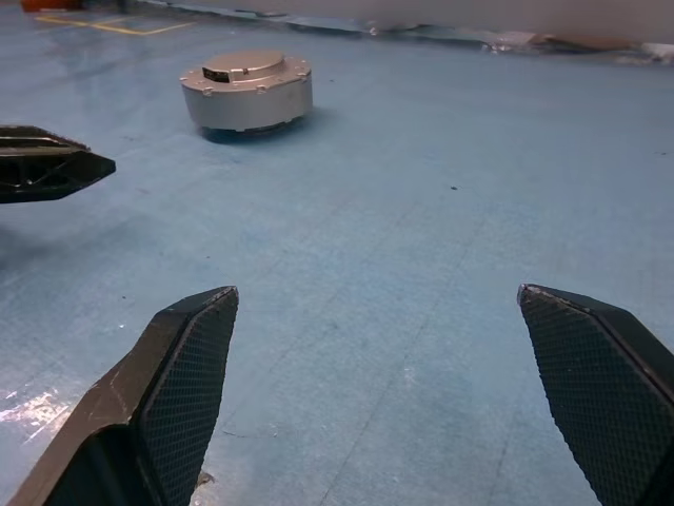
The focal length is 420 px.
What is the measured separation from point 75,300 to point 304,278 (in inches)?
3.88

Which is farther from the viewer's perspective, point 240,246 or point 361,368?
point 240,246

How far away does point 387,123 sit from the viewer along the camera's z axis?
1.062 ft

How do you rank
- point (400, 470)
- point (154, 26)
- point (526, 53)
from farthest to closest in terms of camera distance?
point (154, 26), point (526, 53), point (400, 470)

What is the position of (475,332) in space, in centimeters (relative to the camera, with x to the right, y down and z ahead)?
(5.4, 2.9, 15.7)

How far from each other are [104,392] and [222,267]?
5.13 inches

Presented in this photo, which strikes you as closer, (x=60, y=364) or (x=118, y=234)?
(x=60, y=364)

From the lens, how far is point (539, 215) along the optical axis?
217 mm

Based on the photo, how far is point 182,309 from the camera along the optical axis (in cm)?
8.1

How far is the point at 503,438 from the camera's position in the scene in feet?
0.408

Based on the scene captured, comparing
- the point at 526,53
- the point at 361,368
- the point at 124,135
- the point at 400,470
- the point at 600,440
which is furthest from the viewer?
the point at 526,53

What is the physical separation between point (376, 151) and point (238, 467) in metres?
0.221

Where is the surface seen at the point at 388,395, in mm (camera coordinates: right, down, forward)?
(18, 47, 137)

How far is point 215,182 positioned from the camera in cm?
25.6

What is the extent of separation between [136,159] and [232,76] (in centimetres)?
8.8

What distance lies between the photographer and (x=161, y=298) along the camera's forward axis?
17.5 centimetres

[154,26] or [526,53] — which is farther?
[154,26]

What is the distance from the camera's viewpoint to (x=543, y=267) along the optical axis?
0.606ft

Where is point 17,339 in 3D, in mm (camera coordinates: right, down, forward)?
(-123, 33, 159)

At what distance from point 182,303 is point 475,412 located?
0.320 ft

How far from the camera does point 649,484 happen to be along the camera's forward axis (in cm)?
6.2

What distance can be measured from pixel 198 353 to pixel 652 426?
0.248 ft

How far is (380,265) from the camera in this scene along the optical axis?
0.623 ft
